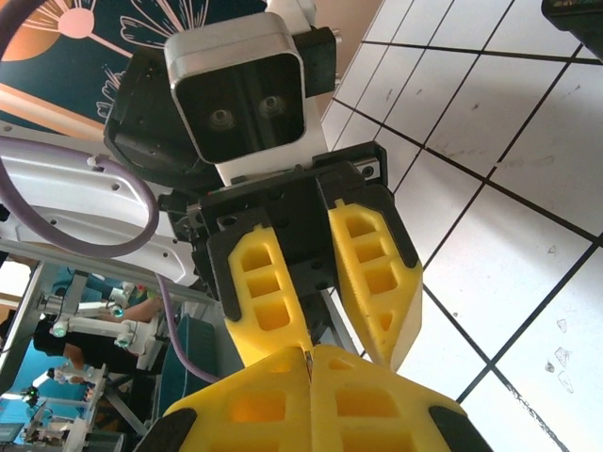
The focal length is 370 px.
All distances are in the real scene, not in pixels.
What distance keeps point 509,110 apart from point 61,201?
0.369m

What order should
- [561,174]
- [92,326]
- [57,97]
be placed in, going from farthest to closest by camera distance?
[92,326], [57,97], [561,174]

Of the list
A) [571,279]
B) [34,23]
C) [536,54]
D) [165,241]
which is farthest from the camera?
[34,23]

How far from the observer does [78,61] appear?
0.599 m

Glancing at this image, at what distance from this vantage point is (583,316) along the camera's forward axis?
0.679 ft

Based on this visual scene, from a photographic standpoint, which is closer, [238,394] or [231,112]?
[238,394]

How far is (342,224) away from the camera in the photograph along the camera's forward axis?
0.472 feet

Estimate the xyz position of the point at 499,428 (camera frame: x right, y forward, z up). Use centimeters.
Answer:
(12.2, 22.7, -12.3)

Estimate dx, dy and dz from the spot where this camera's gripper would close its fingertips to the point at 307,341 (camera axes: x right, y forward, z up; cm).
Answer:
(0.0, 2.7, -0.2)

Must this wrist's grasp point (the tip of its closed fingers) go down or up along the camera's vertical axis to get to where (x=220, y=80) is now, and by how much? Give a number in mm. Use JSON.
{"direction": "up", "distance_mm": 82}

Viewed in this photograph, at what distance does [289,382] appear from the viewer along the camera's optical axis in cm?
7.2

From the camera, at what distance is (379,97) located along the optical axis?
500mm

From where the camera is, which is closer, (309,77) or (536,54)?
(309,77)

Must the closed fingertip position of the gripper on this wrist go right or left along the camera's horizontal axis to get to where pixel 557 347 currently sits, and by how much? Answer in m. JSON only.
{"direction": "right", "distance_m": 0.147}

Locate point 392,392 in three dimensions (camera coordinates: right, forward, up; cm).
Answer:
(1.7, 6.8, -3.0)

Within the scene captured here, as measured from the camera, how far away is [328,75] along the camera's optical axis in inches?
5.18

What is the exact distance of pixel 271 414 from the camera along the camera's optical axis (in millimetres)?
72

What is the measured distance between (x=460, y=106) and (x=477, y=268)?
0.539 feet

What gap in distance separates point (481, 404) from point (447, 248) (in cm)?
12.1

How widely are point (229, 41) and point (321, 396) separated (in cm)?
10.7

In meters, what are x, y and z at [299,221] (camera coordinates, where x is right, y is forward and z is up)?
(-0.001, 0.173, 0.004)

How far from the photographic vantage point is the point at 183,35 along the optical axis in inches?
4.76

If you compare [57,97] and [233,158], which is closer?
[233,158]

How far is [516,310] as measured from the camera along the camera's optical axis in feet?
0.793

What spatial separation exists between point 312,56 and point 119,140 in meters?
0.134

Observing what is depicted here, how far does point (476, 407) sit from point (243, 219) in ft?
0.676

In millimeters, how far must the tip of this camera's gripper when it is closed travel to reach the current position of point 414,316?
53
